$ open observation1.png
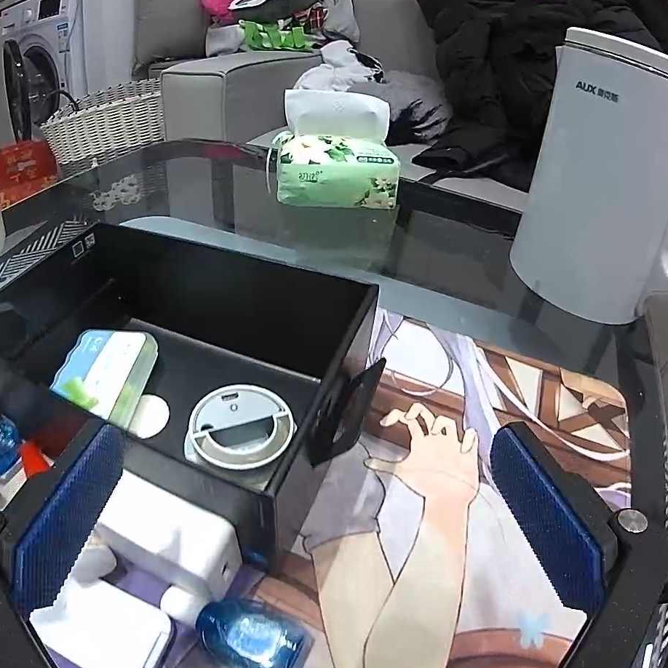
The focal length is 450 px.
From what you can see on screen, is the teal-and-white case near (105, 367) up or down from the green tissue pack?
down
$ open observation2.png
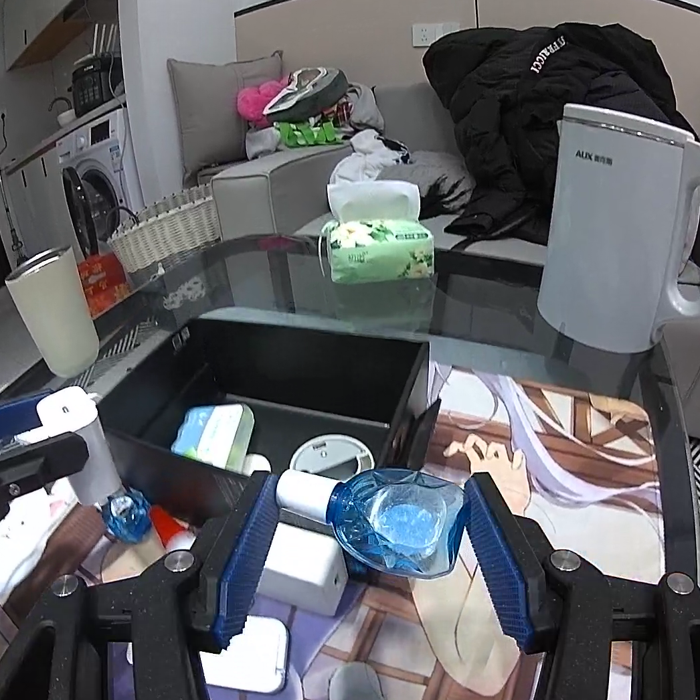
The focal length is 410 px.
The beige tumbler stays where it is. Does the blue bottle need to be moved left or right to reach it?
left
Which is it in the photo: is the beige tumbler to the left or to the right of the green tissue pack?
left
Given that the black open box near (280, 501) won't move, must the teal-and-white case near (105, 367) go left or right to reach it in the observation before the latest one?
right
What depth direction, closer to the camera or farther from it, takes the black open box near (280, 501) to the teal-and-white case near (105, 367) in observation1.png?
farther
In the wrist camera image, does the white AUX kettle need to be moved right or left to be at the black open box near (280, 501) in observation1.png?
left
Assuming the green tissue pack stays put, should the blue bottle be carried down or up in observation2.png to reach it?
up
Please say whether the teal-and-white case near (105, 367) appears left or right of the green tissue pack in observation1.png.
left
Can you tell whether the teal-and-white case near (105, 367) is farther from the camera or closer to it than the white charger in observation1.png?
farther
